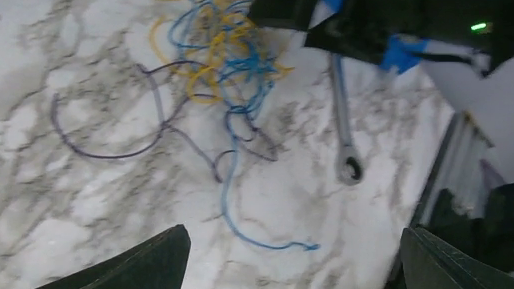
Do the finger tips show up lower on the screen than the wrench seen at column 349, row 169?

Yes.

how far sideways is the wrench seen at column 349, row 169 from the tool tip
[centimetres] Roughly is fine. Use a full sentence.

Taken left-right from the claw, the wrench seen at column 349, row 169 is located 5 cm right.

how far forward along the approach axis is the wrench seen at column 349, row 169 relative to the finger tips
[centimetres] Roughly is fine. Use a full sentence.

In the gripper's forward direction, the gap from the tips to the wrench seen at column 349, row 169 measures 23 cm.

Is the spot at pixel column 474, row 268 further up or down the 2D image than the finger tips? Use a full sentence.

The spot at pixel column 474, row 268 is further down in the 2D image.

